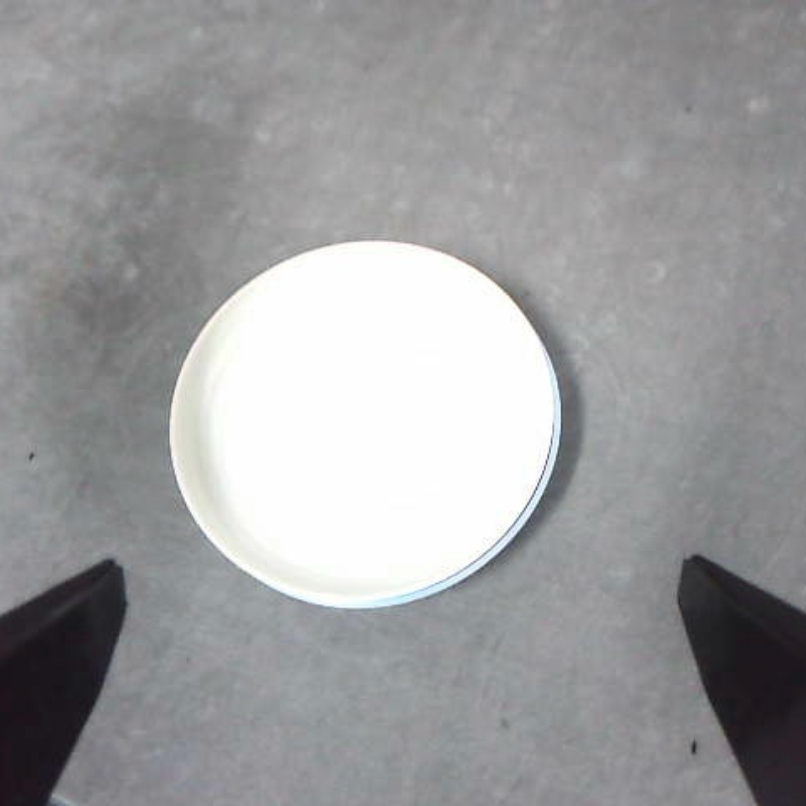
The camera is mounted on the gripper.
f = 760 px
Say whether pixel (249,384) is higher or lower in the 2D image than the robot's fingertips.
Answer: Higher
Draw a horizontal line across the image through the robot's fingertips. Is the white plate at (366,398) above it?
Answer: Yes
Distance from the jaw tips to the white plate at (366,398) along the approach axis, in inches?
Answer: 11.6 inches
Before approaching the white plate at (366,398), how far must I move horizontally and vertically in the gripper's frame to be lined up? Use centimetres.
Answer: Left: 2.0 centimetres, down: 8.2 centimetres
